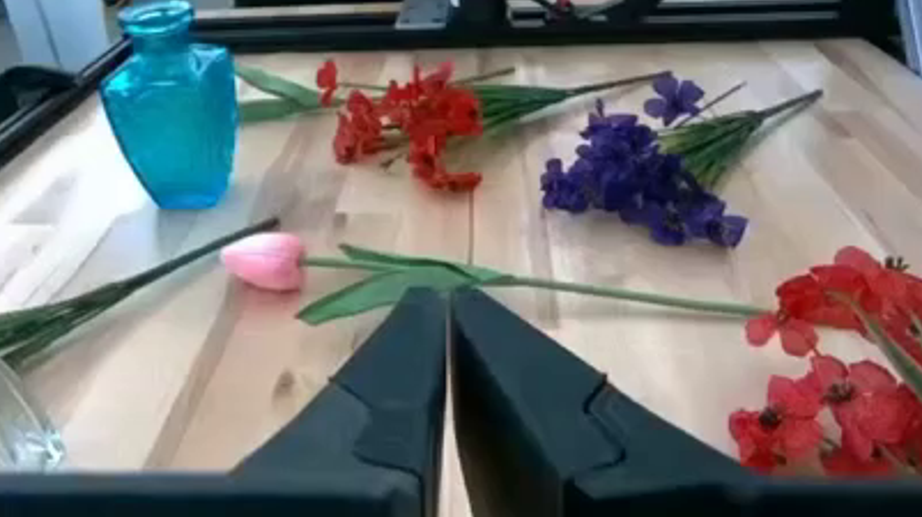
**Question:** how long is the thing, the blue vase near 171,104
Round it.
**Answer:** Approx. 0.13 m

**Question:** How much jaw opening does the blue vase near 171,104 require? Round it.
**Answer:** Approx. 0.08 m

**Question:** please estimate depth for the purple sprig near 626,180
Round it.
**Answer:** Approx. 0.42 m

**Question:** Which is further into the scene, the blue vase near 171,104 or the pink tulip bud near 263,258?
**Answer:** The blue vase

